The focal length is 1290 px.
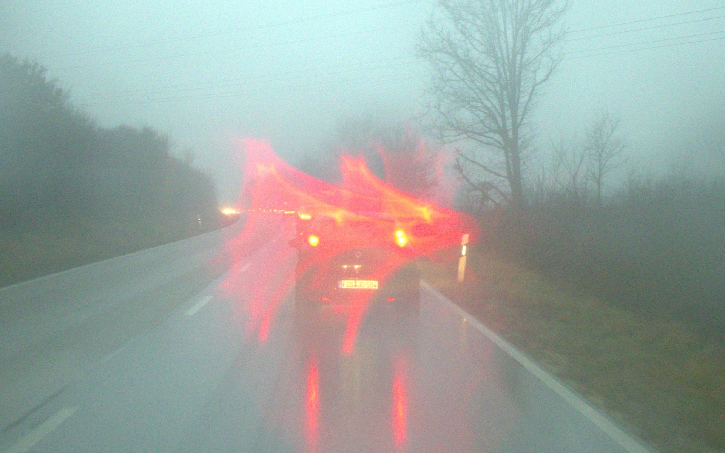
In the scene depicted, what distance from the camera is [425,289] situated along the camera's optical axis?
16154 mm

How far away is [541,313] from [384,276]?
247 cm

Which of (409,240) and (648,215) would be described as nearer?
(409,240)

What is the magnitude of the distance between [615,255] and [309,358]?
12783 millimetres

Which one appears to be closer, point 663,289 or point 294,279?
point 294,279

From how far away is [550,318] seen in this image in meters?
16.7

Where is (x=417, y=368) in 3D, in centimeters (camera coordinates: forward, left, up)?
(1618, -72, -182)

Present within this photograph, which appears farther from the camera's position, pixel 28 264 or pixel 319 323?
pixel 28 264

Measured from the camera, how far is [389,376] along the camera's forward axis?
16.1 metres

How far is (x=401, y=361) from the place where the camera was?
16.2 m

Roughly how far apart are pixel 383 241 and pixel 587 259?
549 inches

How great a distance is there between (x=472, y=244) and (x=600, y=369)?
43.7 feet

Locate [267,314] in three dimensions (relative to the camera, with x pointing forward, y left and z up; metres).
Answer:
(16.26, 1.17, -1.16)

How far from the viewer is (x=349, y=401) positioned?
52.6 ft

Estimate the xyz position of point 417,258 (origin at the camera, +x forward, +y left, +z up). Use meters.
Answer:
(16.19, -0.72, -0.45)

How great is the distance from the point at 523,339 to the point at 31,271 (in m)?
13.1

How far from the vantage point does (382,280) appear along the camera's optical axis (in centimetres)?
1616

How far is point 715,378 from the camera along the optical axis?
34.4 feet

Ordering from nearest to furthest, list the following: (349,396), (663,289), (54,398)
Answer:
(54,398), (349,396), (663,289)

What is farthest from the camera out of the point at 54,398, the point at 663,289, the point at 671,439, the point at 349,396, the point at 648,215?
the point at 648,215

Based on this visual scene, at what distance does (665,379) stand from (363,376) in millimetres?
5974

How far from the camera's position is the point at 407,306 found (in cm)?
1621

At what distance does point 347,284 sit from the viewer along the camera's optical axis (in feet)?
52.8
